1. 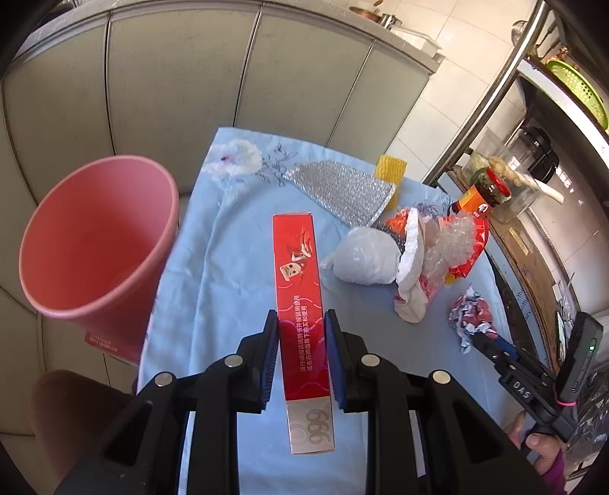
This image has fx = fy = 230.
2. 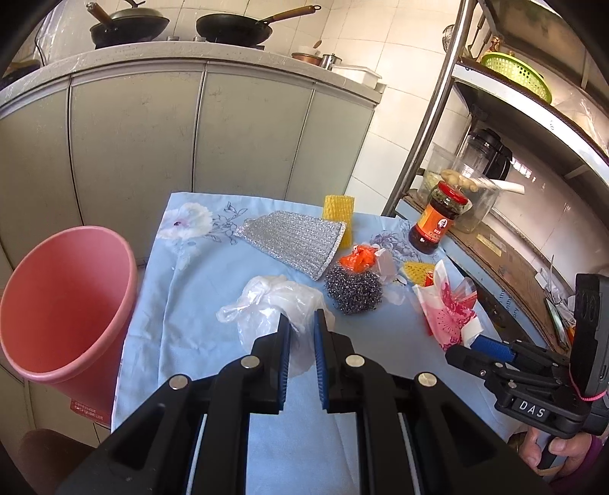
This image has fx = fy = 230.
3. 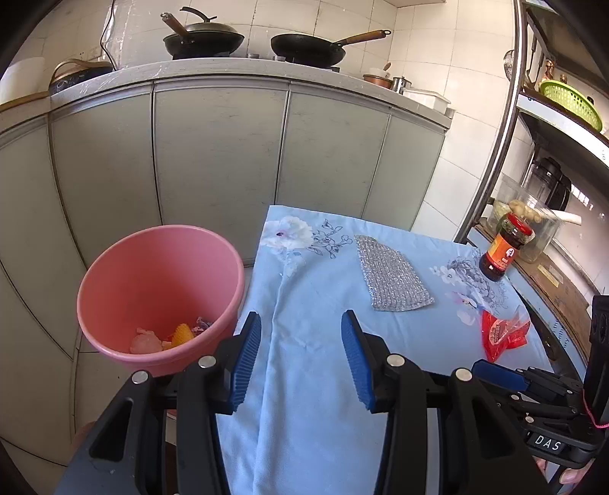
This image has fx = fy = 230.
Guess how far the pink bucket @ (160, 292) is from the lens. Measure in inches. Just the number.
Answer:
13.8
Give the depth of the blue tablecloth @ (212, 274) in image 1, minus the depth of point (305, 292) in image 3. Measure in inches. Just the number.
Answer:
-3.1
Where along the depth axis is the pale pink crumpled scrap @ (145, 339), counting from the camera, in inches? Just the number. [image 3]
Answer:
12.0
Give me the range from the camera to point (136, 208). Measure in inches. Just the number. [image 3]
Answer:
23.7
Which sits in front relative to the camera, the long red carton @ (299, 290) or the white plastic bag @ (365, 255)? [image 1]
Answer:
long red carton
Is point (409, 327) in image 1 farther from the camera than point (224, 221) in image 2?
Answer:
no
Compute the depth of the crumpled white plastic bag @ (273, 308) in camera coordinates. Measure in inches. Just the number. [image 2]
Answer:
4.6
